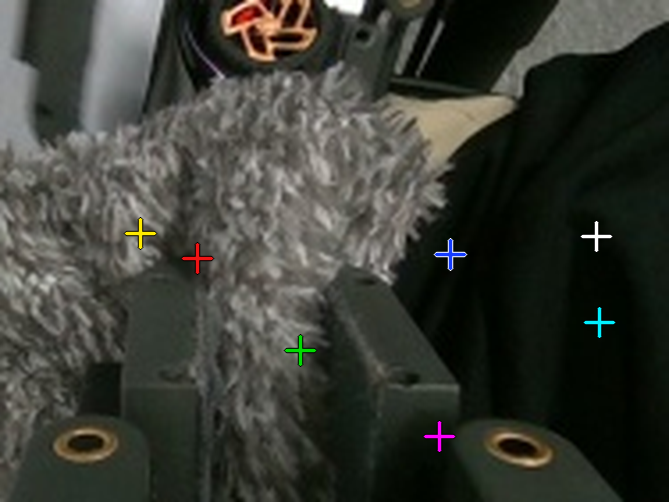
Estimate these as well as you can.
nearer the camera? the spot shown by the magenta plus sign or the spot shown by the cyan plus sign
The spot shown by the magenta plus sign.

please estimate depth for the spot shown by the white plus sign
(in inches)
About 12.2 inches.

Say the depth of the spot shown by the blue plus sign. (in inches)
About 13.1 inches.

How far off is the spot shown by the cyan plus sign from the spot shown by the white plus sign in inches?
About 1.3 inches.

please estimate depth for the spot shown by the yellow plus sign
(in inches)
About 4.0 inches.

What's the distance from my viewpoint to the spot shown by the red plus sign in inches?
About 3.8 inches.

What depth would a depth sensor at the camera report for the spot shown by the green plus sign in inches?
About 3.6 inches.

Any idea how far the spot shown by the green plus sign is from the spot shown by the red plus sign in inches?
About 0.7 inches.

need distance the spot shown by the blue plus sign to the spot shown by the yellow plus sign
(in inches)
About 9.5 inches.

